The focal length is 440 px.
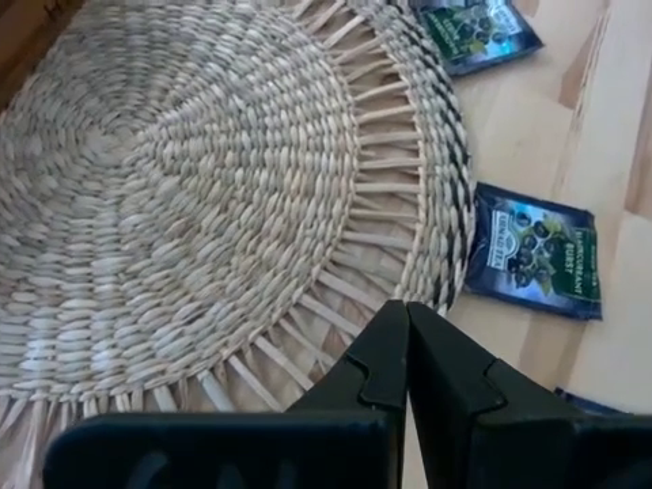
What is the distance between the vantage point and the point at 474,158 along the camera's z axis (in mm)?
252

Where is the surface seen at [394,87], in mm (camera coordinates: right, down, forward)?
(41, -93, 258)

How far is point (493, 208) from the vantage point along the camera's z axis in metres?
0.236

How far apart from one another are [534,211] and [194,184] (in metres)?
0.184

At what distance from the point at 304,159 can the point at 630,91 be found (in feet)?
0.735

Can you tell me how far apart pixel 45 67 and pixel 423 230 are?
220 mm

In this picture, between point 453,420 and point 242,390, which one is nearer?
point 453,420

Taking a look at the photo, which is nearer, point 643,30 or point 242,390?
point 242,390

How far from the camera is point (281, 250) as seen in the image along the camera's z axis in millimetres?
226

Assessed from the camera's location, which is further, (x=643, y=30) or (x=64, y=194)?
(x=643, y=30)

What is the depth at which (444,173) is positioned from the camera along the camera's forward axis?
24.1cm

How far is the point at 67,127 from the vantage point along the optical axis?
24.1cm

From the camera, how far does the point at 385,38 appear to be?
0.263m

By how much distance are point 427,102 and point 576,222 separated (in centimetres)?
11.0

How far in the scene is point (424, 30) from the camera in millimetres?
265

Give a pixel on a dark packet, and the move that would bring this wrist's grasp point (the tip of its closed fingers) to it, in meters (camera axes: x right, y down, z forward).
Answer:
(478,27), offset (0.077, -0.159, 0.166)

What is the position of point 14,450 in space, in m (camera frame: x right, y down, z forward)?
(-0.128, 0.085, 0.194)

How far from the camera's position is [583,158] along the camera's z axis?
0.257 m
